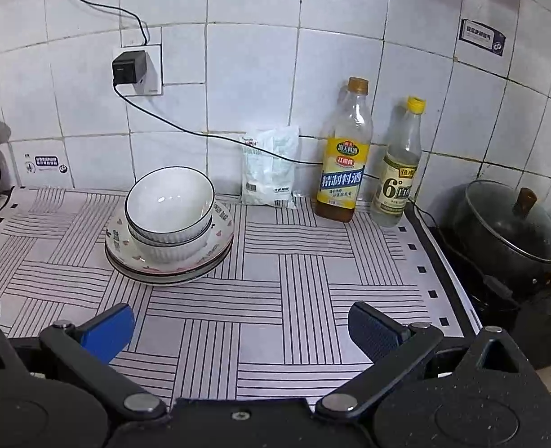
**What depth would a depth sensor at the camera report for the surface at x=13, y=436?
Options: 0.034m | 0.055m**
0.034m

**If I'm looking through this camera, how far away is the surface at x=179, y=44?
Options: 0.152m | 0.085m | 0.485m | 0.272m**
0.485m

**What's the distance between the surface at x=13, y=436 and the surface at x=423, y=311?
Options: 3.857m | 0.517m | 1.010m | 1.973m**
0.517m

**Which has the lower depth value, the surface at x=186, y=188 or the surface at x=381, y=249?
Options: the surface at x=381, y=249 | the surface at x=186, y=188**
the surface at x=186, y=188

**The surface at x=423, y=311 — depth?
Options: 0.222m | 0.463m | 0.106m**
0.463m

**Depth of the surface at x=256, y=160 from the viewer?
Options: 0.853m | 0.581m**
0.581m

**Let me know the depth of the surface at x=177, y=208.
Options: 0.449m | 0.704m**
0.449m

